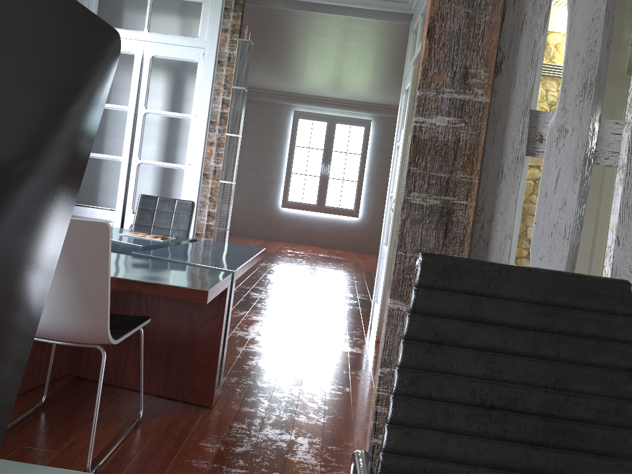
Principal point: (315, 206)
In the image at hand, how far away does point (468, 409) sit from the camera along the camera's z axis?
40.1 inches

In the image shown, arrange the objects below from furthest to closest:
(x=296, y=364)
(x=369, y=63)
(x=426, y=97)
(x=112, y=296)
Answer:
(x=369, y=63)
(x=296, y=364)
(x=112, y=296)
(x=426, y=97)

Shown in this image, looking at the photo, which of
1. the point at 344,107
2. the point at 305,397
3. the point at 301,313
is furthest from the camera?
the point at 344,107

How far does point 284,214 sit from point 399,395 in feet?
33.5

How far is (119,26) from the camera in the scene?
16.4 feet

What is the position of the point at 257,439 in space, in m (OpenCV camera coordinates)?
(-0.26, 1.02, 2.40)

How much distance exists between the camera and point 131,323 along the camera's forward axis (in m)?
2.29

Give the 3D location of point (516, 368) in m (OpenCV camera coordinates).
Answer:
(0.38, 0.31, 1.04)

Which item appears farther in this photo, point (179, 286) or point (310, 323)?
point (310, 323)

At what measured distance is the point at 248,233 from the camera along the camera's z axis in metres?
11.2

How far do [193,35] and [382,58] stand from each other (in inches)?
125

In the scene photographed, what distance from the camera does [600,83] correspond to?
1.38 m

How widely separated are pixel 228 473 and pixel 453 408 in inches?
54.6

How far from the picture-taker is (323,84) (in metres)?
9.73

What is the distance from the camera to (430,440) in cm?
100

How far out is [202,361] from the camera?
2.66 metres

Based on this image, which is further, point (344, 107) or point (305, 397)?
point (344, 107)

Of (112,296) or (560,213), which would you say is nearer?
(560,213)

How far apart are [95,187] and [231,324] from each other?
193 centimetres

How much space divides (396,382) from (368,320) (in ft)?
13.4

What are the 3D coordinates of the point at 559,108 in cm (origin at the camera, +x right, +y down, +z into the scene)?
(61, -25, 138)

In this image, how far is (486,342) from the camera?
1050mm

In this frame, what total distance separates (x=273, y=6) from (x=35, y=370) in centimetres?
381
